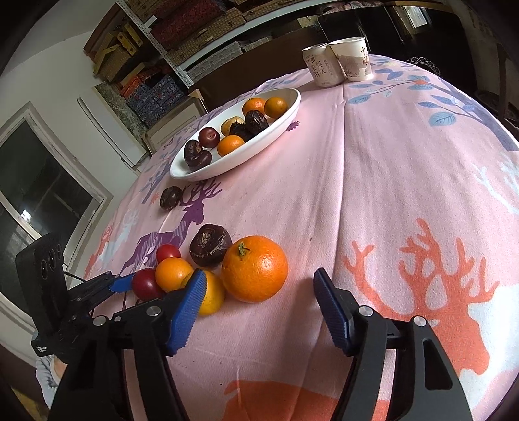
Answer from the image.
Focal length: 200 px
> I need the width of the orange at [255, 265]. Measure in centimetres.
4.1 centimetres
> Given the can at [319, 57] and the dark chestnut at [211, 242], return the one closer to the camera.
The dark chestnut
